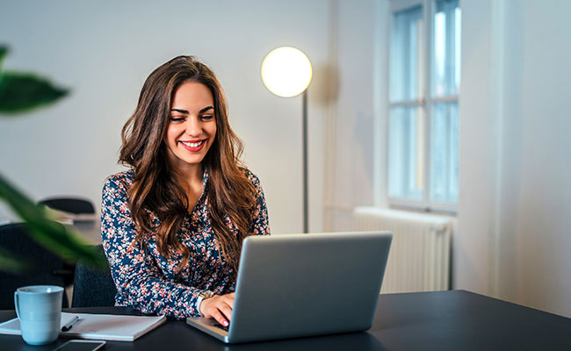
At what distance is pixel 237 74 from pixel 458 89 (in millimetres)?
1711

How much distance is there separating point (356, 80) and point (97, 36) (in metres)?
1.85

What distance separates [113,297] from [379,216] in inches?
86.0

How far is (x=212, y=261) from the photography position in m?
1.74

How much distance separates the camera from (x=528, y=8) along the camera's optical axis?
266cm

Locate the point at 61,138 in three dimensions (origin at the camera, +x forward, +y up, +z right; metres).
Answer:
(3.82, 0.25, -1.51)

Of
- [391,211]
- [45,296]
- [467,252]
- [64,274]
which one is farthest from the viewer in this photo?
[391,211]

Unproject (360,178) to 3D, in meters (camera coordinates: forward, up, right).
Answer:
(4.12, -0.02, 0.54)

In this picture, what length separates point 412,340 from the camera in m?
1.21

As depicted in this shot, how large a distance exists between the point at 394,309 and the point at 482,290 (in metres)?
1.60

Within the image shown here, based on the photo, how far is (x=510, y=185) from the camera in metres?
2.80

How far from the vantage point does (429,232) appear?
3182mm

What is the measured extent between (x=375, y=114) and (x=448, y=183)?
0.81 m

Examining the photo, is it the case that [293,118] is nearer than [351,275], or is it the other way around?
[351,275]

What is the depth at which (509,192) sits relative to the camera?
2.81 m

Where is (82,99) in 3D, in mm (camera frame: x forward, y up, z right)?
(3855, 515, -1380)

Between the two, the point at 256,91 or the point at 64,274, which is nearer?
the point at 64,274

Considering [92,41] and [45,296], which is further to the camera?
[92,41]

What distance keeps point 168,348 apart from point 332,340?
340mm

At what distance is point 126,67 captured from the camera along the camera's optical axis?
397cm

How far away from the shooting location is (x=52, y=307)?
1.14m

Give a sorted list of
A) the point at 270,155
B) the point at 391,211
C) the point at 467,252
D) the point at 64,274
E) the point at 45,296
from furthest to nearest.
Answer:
the point at 270,155
the point at 391,211
the point at 467,252
the point at 64,274
the point at 45,296

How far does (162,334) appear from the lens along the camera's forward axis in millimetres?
1216
